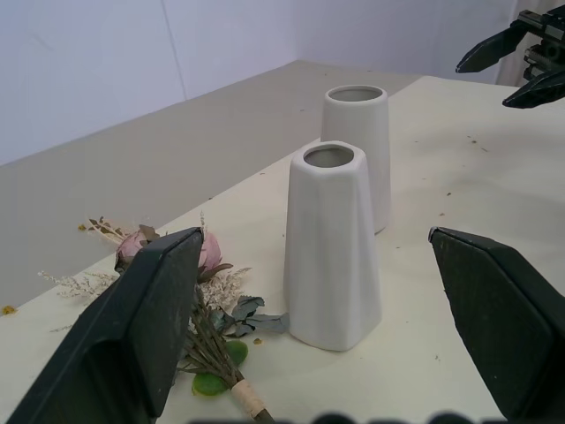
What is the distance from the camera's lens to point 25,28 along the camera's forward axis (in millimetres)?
563

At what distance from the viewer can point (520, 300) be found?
0.07 meters

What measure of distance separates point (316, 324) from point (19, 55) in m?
0.66

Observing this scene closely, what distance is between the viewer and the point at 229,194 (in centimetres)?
44.9

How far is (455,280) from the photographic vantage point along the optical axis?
0.296 ft

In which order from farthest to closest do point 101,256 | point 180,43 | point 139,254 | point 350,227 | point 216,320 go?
point 180,43, point 101,256, point 216,320, point 350,227, point 139,254

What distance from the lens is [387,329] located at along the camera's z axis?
0.869 ft

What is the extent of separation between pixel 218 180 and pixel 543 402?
1.482 ft

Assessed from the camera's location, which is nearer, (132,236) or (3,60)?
(132,236)

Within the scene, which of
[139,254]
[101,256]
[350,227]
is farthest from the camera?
[101,256]

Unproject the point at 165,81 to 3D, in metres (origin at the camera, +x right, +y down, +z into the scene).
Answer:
(-0.264, -0.298, 0.775)

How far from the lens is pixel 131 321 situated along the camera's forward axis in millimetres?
61

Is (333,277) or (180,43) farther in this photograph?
(180,43)

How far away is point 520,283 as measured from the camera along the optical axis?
68 mm

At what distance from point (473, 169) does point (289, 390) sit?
364 mm

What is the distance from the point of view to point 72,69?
63.2cm

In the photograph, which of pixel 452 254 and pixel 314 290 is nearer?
pixel 452 254

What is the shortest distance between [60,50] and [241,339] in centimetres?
63.3

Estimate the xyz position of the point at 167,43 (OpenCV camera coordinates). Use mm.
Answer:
(-252, -373, 751)

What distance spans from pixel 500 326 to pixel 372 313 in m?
0.20

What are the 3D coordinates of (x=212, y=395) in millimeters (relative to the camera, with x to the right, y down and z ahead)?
(-48, 124, 235)

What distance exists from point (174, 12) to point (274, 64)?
321 millimetres

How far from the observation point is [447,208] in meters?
0.38
